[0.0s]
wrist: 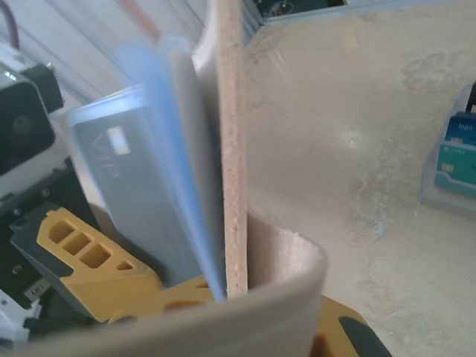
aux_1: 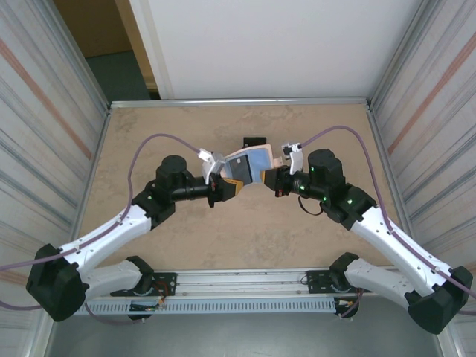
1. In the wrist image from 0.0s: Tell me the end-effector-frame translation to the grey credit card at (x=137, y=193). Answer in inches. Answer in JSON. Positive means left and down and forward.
{"left_in": 1.7, "down_in": -0.4, "forward_in": 1.5}
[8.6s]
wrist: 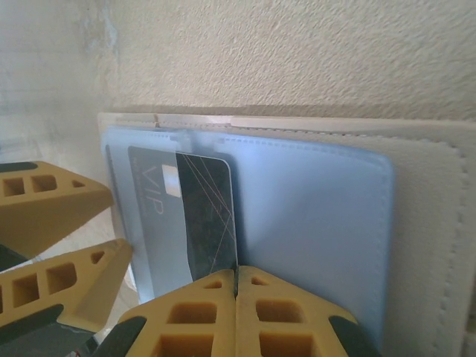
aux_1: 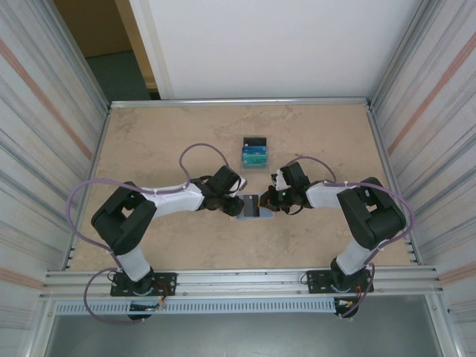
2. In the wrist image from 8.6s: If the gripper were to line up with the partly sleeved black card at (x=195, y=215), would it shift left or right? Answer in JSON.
{"value": "left"}
